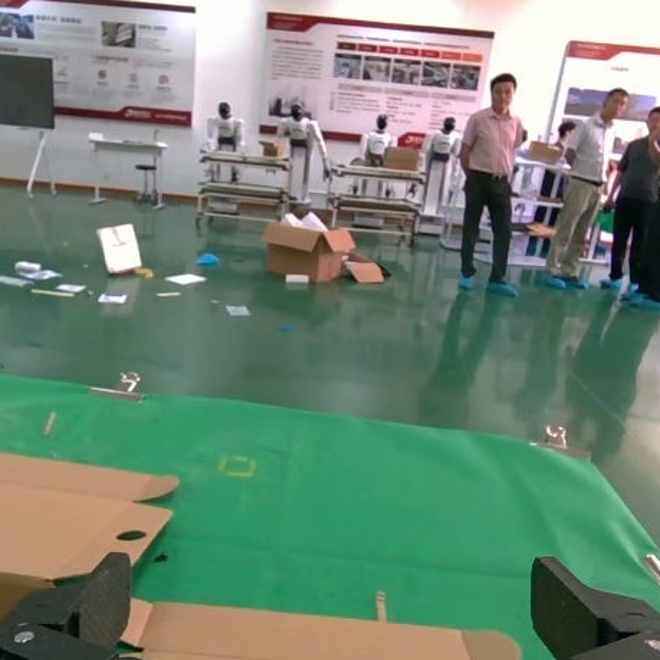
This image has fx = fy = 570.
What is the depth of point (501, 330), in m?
3.73
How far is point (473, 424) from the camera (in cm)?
249.0
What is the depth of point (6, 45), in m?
5.85
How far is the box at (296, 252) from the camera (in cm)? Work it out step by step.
Actual span ~ 57.1 cm
Edge pixels: (268, 250), (341, 257)
Span in pixels = sqrt((341 - 268)**2 + (257 - 250)**2) = 73 px
Distance = focal length * actual span / span in pixels = 570 * 57.1 / 73 = 445.8 cm
